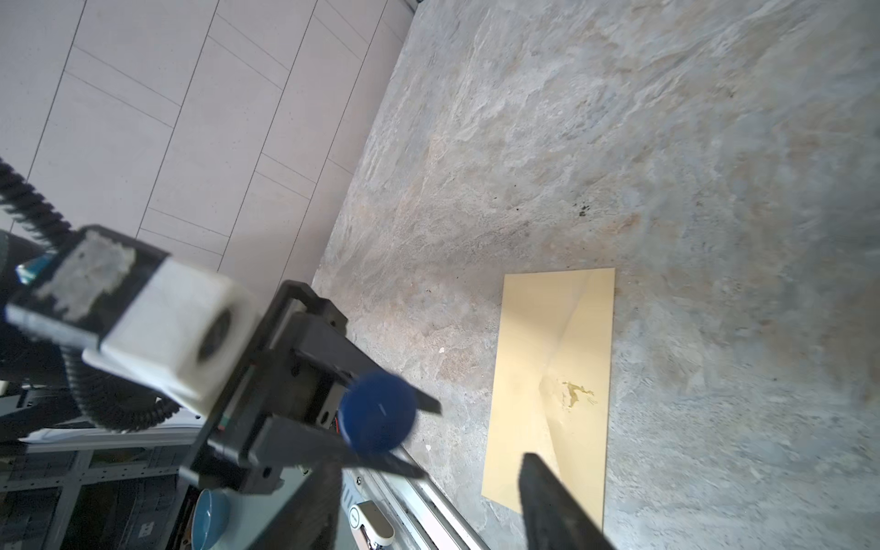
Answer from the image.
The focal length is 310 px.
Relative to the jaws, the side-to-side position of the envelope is 11.9 cm to the right.
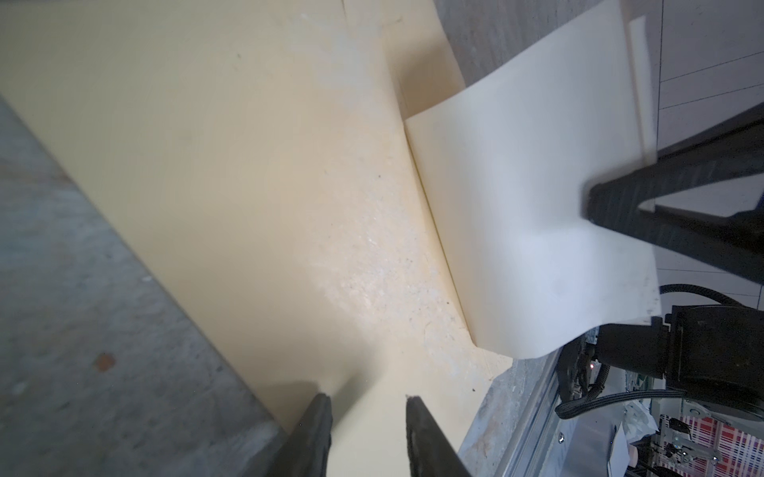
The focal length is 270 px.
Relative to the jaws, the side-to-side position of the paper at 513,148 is 6.0 cm to the right.
